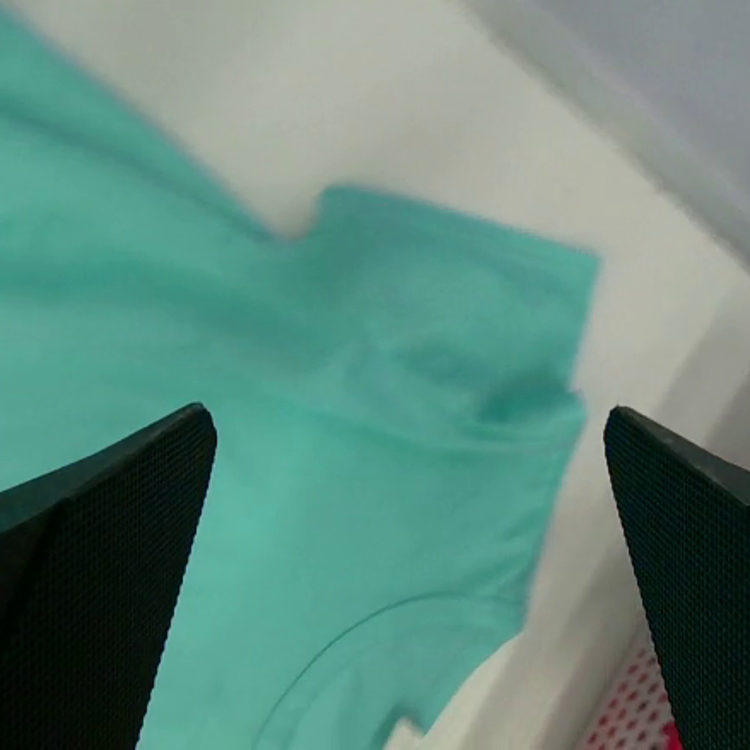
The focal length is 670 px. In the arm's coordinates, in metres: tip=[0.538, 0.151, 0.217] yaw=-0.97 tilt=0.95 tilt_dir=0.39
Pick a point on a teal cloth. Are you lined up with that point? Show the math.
Teal cloth: pixel (70, 287)
Where the gripper would land, going straight down: (304, 391)
Gap right in the image ≈ -0.110 m
Gap up in the image ≈ 0.049 m
Image right, in the arm's axes = (cos(yaw), sin(yaw)) = (cos(-0.97), sin(-0.97)) = (0.565, -0.825)
Image up, in the arm's axes = (-sin(yaw), cos(yaw)) = (0.825, 0.565)
Move = gap right × image right + gap up × image up = -0.110 × (0.565, -0.825) + 0.049 × (0.825, 0.565) = (-0.022, 0.118) m
New position = tip + move = (0.538, 0.151) + (-0.022, 0.118) = (0.516, 0.269) m
Length of the move = √((-0.022)² + 0.118²) = 0.120 m
Lined up (within 0.02 m)? 0.120 ≥ 0.02, so no
